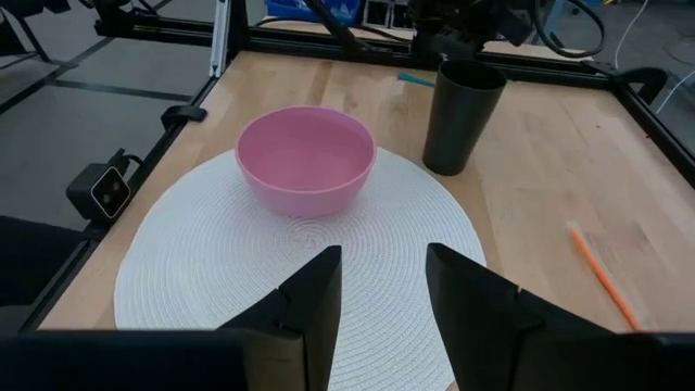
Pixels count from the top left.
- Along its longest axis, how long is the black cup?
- About 0.142 m.
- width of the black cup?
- About 0.069 m.
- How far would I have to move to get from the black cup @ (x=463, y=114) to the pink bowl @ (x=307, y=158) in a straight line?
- About 0.192 m.
